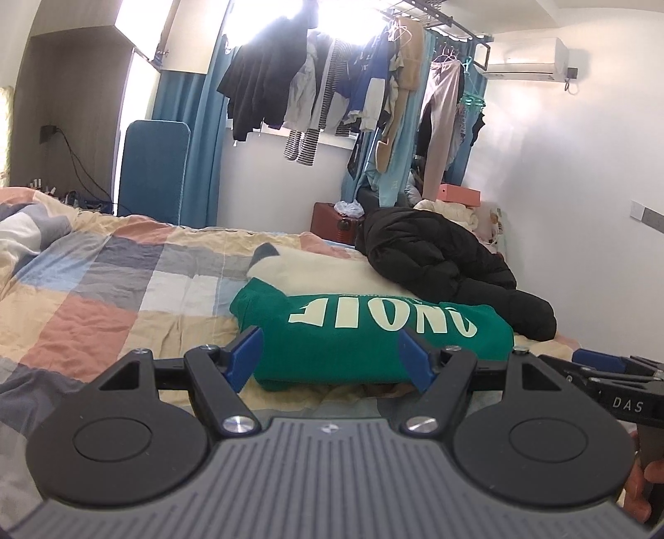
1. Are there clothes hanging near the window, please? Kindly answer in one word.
Yes
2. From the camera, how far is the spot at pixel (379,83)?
1.389 m
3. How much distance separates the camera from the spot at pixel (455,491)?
0.040 m
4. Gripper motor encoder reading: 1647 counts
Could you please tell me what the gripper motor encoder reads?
1647 counts
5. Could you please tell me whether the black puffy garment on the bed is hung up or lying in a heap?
Lying in a heap
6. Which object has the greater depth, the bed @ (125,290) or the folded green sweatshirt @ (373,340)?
The bed
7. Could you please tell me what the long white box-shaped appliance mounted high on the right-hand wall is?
It is a wall-mounted air conditioner.
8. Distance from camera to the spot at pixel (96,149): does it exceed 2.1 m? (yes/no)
No
